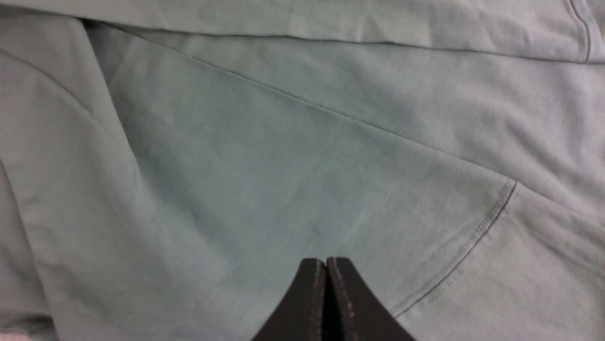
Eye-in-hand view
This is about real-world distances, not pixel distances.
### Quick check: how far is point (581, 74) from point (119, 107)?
Straight line: 27.8 centimeters.

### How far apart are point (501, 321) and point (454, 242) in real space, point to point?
They're about 4.5 centimeters apart.

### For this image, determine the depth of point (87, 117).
I'd say 25.8 centimeters.

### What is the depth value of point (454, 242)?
It's 22.8 centimeters away.

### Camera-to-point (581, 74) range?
The camera is 24.7 centimeters from point (581, 74).

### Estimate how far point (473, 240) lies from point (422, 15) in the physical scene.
About 13.8 centimeters, straight-line.

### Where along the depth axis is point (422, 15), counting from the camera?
Point (422, 15) sits about 26.3 centimeters away.

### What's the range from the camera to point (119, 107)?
I'd say 27.3 centimeters.

